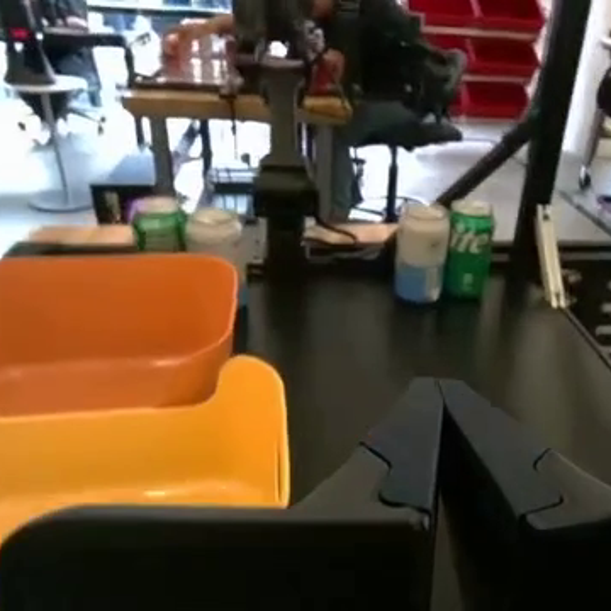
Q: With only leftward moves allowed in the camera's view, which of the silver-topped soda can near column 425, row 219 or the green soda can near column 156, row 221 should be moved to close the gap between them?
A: the silver-topped soda can
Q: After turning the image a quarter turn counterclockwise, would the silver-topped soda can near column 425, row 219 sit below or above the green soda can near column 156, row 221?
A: above
